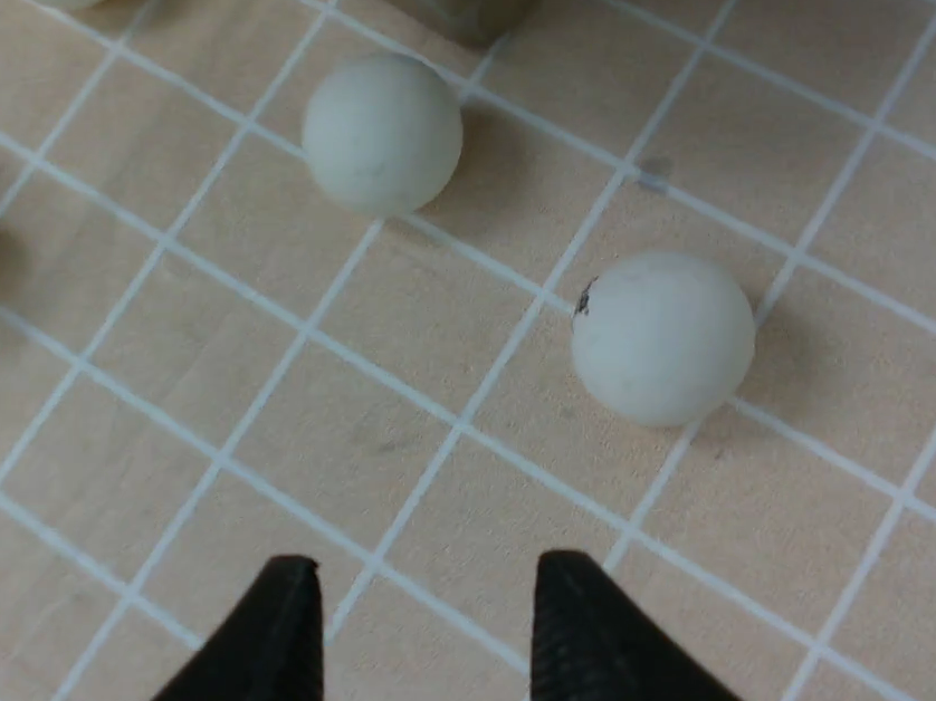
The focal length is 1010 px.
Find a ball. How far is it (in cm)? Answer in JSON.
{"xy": [664, 323], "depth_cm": 21.4}
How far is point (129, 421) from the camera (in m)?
0.265
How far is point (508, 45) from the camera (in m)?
0.276
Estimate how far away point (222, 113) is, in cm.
28.3
